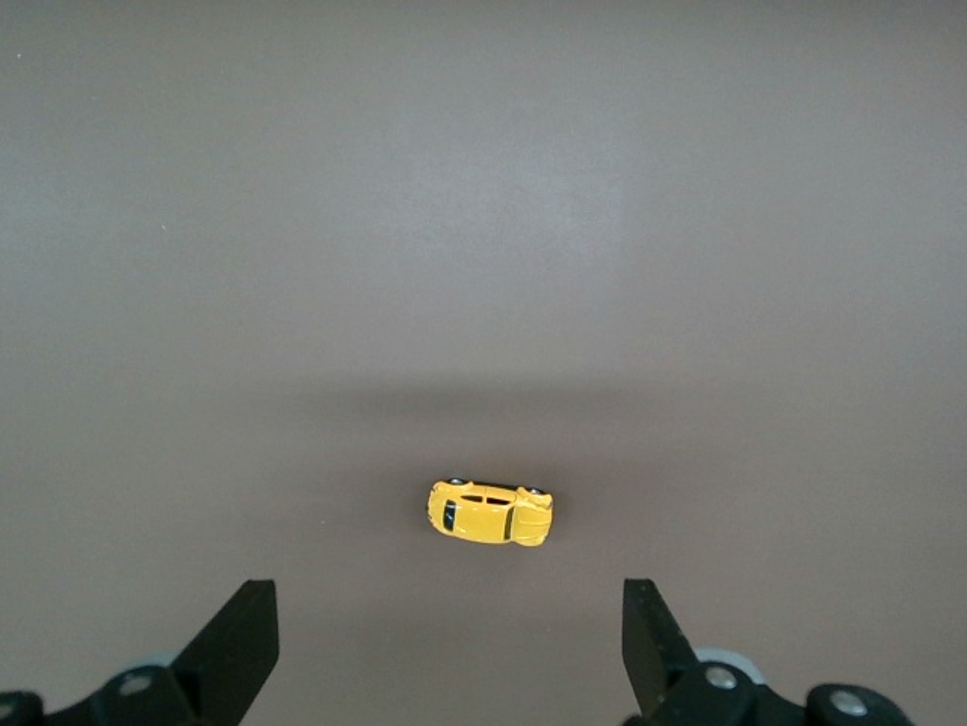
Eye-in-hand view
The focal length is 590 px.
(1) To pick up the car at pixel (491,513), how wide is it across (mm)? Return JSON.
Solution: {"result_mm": 48}
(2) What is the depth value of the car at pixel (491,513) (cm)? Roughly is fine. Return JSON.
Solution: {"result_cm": 48}
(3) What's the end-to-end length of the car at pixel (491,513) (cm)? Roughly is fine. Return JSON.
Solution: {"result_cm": 11}
